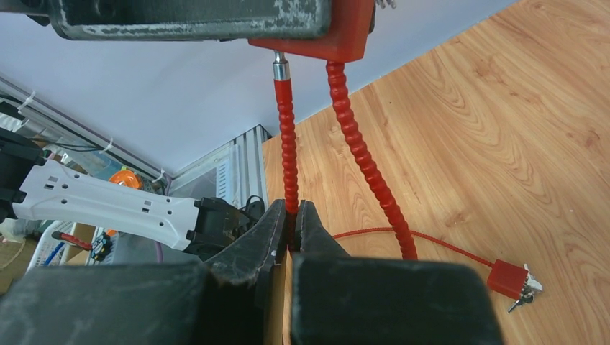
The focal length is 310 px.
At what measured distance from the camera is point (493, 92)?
466 millimetres

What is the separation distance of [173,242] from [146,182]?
0.430 metres

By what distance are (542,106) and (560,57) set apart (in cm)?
8.8

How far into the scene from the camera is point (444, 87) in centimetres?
51.6

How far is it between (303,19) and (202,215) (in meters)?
0.401

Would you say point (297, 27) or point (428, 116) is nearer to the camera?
point (297, 27)

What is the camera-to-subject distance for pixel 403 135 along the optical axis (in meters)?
0.510

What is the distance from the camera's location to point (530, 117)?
419 millimetres

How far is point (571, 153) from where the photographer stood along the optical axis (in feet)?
1.224

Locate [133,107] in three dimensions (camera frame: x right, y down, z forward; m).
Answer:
(-0.352, -0.132, 0.641)

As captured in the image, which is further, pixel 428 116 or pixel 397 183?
pixel 428 116

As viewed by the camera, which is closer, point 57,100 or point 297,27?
point 297,27

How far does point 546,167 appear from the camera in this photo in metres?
0.380

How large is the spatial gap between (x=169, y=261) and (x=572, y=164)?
2.283 feet

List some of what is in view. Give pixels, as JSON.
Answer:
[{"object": "springy-looking cable", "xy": [286, 144]}]

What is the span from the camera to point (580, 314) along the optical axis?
301 mm

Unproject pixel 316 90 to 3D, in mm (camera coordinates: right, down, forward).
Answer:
(32, -173, 668)

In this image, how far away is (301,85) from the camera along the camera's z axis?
0.654 meters
